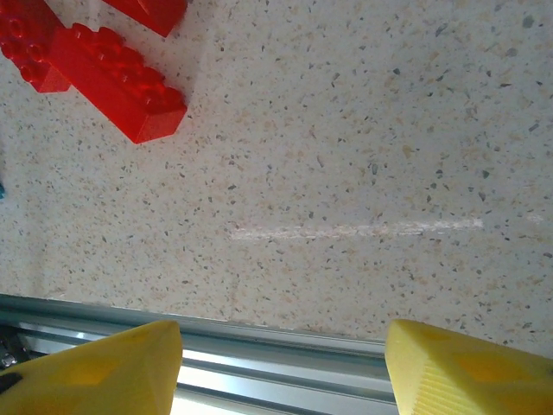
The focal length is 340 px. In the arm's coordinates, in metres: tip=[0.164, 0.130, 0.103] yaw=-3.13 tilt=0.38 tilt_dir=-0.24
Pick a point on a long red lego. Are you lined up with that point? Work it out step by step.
Long red lego: at (108, 71)
Where the gripper would land: (348, 216)
Offset right in the picture: about -0.115 m
Offset up in the picture: about 0.072 m
Picture right, in the arm's axes = (cos(yaw), sin(yaw)) = (cos(-3.13), sin(-3.13)) = (-1.000, -0.012)
Picture up, in the arm's axes = (-sin(yaw), cos(yaw)) = (0.012, -1.000)
Move = offset right * picture right + offset up * picture up = -0.115 * (-1.000, -0.012) + 0.072 * (0.012, -1.000) = (0.116, -0.071) m
New position = tip + move = (0.164, 0.130) + (0.116, -0.071) = (0.280, 0.059) m
Length of the move = sqrt(0.116^2 + (-0.071)^2) = 0.136 m
Lined up (within 0.02 m)? 0.136 >= 0.02, so no
